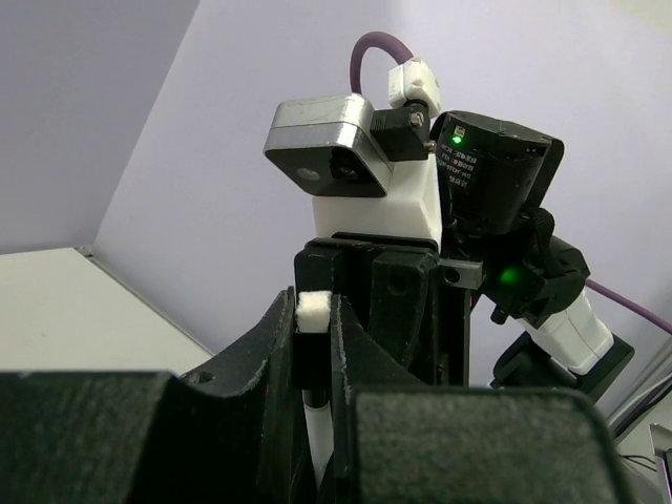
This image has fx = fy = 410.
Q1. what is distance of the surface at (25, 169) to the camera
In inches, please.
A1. The depth is 27.0 inches.

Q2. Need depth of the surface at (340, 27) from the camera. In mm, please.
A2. I'd say 714 millimetres.

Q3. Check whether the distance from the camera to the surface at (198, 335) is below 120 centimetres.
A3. Yes.

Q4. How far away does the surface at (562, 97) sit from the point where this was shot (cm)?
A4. Approximately 63.5 centimetres.

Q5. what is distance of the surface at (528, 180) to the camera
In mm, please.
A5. 203 millimetres from the camera.

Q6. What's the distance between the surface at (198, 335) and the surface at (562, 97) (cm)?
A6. approx 80.4 centimetres

